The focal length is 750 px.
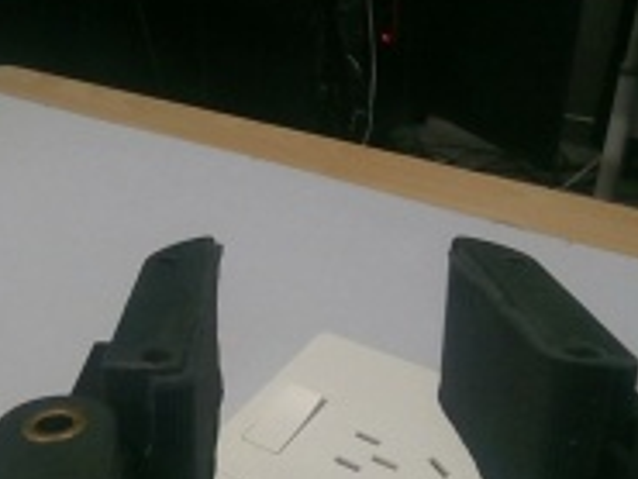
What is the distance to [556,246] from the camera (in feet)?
1.320

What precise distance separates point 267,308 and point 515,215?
0.617 ft

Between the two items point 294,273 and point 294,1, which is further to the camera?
point 294,1

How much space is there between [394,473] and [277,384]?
0.055m

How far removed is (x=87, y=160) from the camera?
0.489m

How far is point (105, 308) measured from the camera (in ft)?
1.109

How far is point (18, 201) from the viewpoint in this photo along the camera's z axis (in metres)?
0.431

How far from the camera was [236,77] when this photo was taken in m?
1.951

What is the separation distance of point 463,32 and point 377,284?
1826 mm

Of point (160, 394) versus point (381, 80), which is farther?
point (381, 80)

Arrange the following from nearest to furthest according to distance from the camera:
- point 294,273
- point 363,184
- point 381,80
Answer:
point 294,273, point 363,184, point 381,80

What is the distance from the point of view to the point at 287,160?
20.83 inches

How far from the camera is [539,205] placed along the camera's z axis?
0.476m

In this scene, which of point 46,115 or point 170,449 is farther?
point 46,115

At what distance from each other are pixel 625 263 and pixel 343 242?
0.464 feet

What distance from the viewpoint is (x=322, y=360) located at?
0.273 metres

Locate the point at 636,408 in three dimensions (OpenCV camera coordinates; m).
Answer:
(0.030, 0.016, 0.075)

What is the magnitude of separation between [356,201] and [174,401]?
1.237 ft

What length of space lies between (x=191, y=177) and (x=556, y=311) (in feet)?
1.310

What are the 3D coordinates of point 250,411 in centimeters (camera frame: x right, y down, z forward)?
(-2.3, 5.7, 24.5)

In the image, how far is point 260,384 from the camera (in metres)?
0.295

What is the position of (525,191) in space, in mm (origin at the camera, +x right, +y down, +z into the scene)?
(131, -31, 495)

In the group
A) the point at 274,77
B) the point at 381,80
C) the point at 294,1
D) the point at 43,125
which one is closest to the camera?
the point at 43,125
